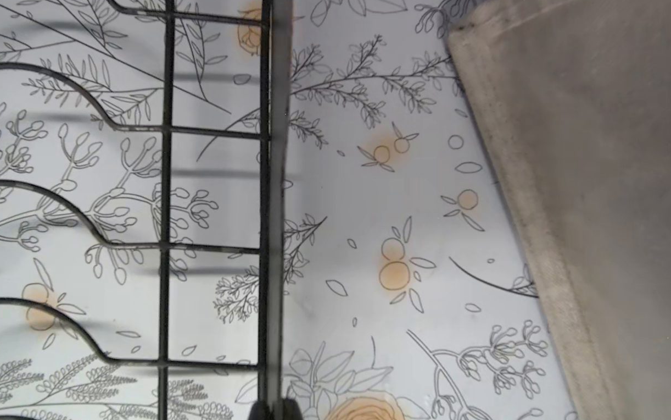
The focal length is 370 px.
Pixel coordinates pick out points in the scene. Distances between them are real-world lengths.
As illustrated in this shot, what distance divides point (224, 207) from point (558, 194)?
0.123 metres

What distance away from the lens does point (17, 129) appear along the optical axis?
4.74 inches

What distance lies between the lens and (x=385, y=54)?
159 millimetres

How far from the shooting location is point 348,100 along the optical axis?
155 millimetres

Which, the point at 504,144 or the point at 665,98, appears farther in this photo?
the point at 504,144

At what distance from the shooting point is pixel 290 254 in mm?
149

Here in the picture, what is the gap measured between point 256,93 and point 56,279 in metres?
0.103

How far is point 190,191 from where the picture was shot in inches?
5.39

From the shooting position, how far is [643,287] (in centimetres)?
12.9

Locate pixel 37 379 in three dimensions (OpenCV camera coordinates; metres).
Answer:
(-0.113, 0.060, 0.122)

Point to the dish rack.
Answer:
(278, 106)

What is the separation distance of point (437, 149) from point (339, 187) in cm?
4.4

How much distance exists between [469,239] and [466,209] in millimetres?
12

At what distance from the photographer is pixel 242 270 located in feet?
0.468

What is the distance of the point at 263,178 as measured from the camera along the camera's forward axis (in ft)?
0.478

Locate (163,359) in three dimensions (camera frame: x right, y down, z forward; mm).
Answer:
(-67, 54, 134)

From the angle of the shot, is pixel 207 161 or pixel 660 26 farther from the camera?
pixel 207 161
